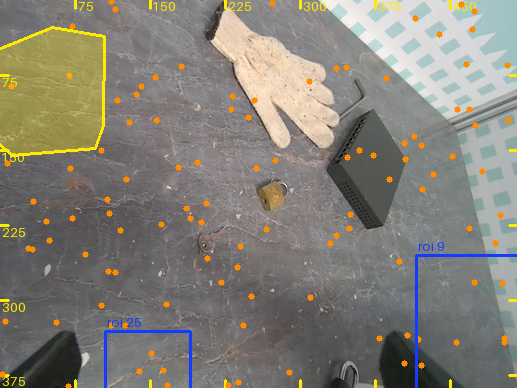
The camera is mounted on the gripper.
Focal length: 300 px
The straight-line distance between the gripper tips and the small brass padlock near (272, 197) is 9.3in.
